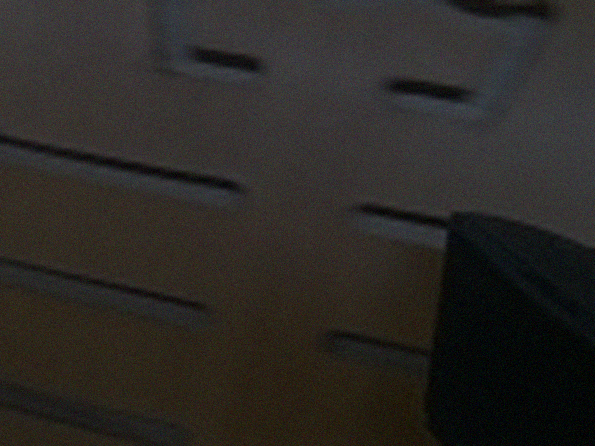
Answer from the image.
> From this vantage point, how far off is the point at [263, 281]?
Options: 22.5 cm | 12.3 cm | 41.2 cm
12.3 cm
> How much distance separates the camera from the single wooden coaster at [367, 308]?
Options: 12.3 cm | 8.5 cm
12.3 cm
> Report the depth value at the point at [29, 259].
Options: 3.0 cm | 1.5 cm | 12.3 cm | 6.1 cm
12.3 cm
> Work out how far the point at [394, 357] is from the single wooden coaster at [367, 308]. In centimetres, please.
0.7 cm
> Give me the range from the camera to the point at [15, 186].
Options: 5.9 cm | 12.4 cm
12.4 cm
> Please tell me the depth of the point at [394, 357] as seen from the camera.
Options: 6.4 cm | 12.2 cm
12.2 cm
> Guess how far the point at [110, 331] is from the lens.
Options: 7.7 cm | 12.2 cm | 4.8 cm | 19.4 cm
12.2 cm
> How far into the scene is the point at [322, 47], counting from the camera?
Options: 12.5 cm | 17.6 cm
12.5 cm
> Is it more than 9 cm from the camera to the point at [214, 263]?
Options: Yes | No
Yes
